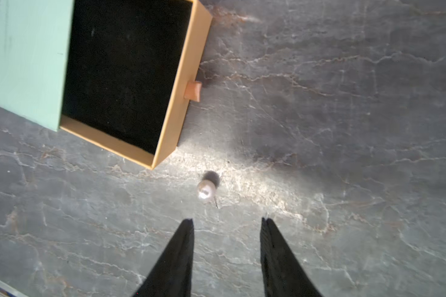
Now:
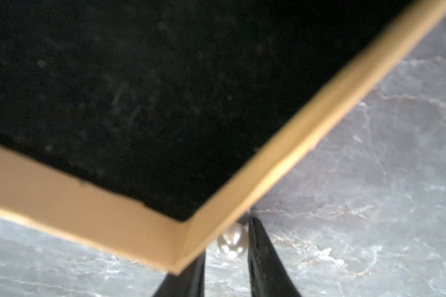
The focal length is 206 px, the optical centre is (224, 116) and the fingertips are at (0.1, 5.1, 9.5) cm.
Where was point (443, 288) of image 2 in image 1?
[424, 246]
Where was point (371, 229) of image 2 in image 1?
[302, 176]
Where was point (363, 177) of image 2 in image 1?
[270, 132]
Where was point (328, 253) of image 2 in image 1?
[283, 206]
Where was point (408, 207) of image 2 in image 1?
[316, 150]
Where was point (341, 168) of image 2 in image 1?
[253, 128]
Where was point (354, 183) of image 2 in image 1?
[267, 137]
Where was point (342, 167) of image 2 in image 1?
[253, 127]
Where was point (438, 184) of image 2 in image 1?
[324, 126]
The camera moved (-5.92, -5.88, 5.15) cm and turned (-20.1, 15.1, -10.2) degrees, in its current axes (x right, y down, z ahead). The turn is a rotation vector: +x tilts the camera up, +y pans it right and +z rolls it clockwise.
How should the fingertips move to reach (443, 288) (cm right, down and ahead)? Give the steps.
Same point in image 1: (424, 246)
Lens distortion: small
With the camera's turn undone = (424, 246) rotated by (20.1, -15.1, 10.2) degrees = (308, 167)
Shift in x = 308 - 443 = -135 px
Pixels from centre = 308 - 224 = 84 px
Depth = (focal length · move right - pixels from centre · move ahead) / shift = (206 · (-5.92) - 84 · 5.15) / (-135) = (-1219.52 - 432.6) / (-135) = -1652.12 / (-135) = 12.2 cm
Right of the camera ≈ 13.0 cm
Down from the camera ≈ 9.6 cm
From the fingertips = (right, down, depth) - fingertips = (13.0, 9.6, 12.2) - (0.1, 5.1, 9.5) = (12.9, 4.5, 2.7) cm
Between the fingers? no
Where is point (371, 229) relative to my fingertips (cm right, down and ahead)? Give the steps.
Same point in image 1: (302, 176)
Lens distortion: small
With the camera's turn undone = (302, 176) rotated by (20.1, -15.1, 10.2) degrees = (238, 108)
Shift in x = 238 - 371 = -133 px
Pixels from centre = 238 - 224 = 14 px
Depth = (focal length · move right - pixels from centre · move ahead) / shift = (206 · (-5.92) - 14 · 5.15) / (-133) = (-1219.52 - 72.1) / (-133) = -1291.62 / (-133) = 9.7 cm
Right of the camera ≈ 6.9 cm
Down from the camera ≈ 5.0 cm
From the fingertips = (right, down, depth) - fingertips = (6.9, 5.0, 9.7) - (0.1, 5.1, 9.5) = (6.8, -0.1, 0.2) cm
Between the fingers? no
